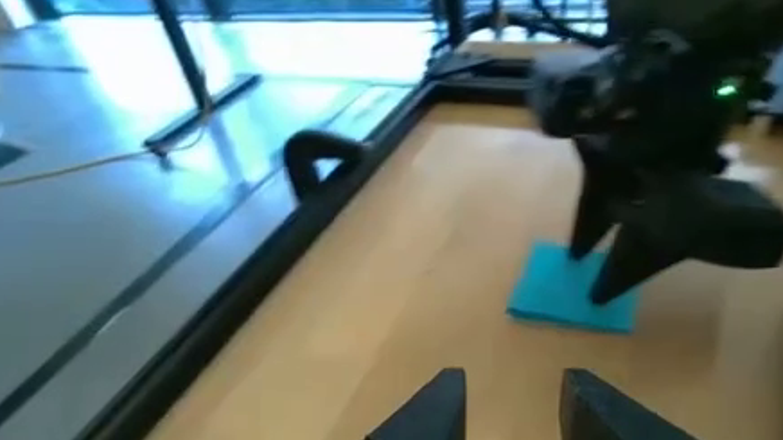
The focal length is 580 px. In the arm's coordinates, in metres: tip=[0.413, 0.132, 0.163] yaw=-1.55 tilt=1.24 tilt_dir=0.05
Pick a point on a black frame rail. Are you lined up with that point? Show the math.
Black frame rail: pixel (331, 155)
Spot straight below the gripper: below the image
Gap right in the image ≈ -0.135 m
Gap up in the image ≈ 0.386 m
Image right, in the arm's axes = (cos(yaw), sin(yaw)) = (cos(-1.55), sin(-1.55)) = (0.021, -1.000)
Image up, in the arm's axes = (-sin(yaw), cos(yaw)) = (1.000, 0.021)
Move = gap right × image right + gap up × image up = -0.135 × (0.021, -1.000) + 0.386 × (1.000, 0.021) = (0.383, 0.143) m
New position = tip + move = (0.413, 0.132) + (0.383, 0.143) = (0.796, 0.275) m
Distance to move = √(0.383² + 0.143²) = 0.409 m
Lined up (within 0.02 m)? 0.409 ≥ 0.02, so no
